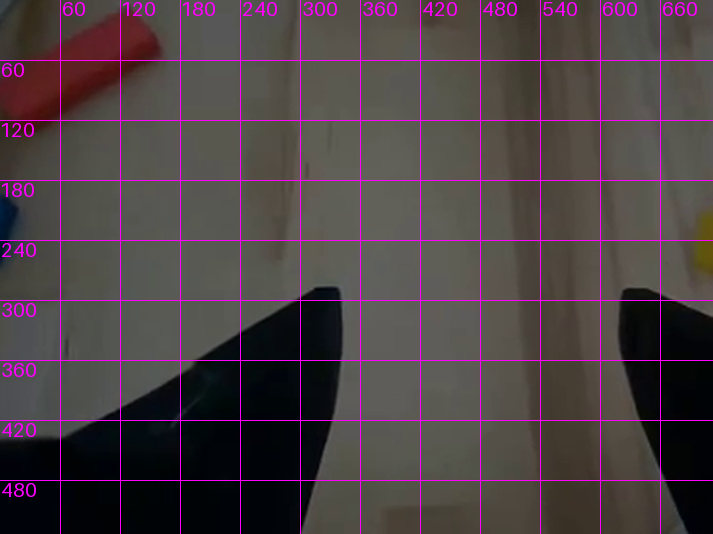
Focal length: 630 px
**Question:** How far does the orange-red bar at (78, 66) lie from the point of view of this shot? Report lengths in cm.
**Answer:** 29.7

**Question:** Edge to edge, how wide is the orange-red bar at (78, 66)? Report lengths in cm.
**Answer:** 2.8

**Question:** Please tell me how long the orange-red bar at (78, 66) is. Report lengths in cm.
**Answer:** 7.8

